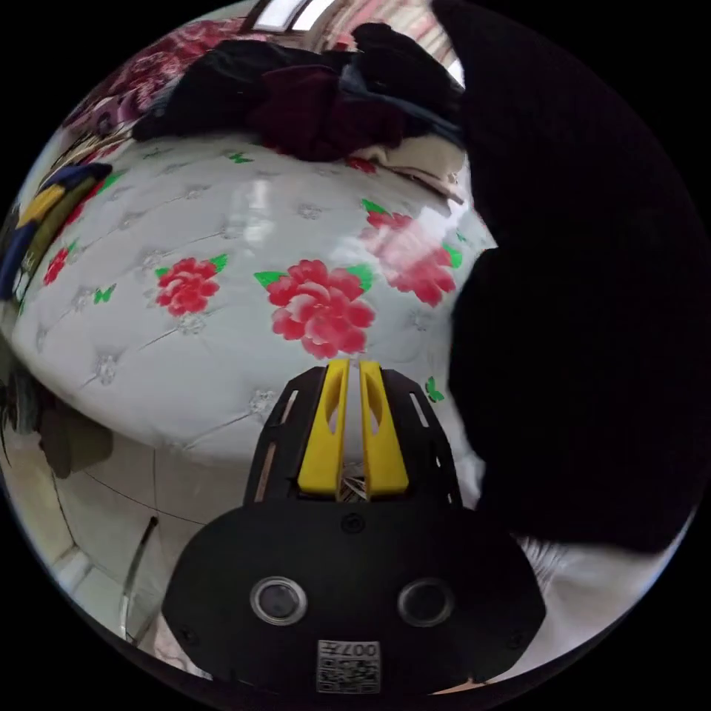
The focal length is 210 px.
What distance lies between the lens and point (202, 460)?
21.5 cm

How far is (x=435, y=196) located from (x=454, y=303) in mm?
493

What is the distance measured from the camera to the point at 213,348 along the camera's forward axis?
0.254 meters

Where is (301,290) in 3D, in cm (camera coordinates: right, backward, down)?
(-9.7, -32.8, -11.7)

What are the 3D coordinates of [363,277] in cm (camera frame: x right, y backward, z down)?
(0.9, -38.1, -16.1)

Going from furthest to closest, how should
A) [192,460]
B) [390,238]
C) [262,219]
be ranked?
[390,238] → [262,219] → [192,460]

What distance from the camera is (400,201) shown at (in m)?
0.499

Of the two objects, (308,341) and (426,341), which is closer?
(308,341)

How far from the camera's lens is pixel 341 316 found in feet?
1.131

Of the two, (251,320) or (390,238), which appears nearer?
(251,320)

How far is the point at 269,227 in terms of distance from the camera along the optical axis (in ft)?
1.082

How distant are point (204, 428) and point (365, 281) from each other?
0.365 m

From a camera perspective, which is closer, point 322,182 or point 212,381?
point 212,381

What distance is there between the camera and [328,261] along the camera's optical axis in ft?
1.181

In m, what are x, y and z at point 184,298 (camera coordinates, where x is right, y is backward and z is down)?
(-0.276, -0.248, -0.097)

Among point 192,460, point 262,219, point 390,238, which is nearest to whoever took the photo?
point 192,460

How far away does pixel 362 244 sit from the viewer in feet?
1.314

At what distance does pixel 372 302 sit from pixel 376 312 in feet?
0.071

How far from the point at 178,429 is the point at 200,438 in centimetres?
3.7

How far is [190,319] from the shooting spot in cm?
24.7

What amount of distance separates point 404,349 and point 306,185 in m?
0.455

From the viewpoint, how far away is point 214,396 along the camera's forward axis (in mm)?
241

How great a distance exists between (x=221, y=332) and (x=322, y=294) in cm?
17.5
